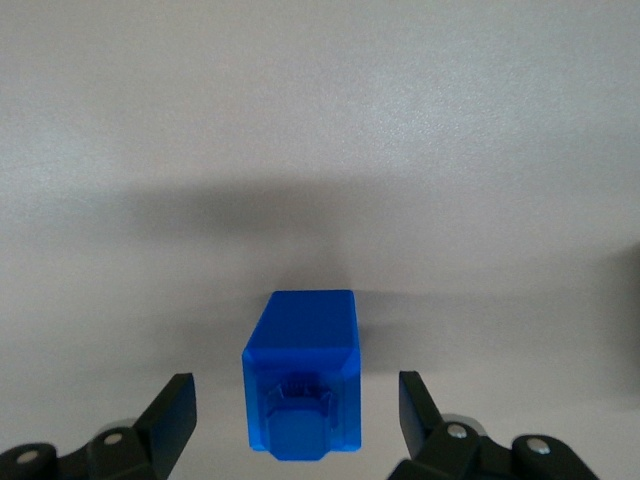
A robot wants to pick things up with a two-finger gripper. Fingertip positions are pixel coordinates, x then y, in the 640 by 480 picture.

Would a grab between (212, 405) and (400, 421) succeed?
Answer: Yes

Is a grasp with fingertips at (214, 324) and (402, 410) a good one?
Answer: Yes

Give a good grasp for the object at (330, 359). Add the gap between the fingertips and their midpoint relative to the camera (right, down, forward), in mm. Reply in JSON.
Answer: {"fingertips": [[225, 380], [385, 380]], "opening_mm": 70, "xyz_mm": [-9, 60, 166]}

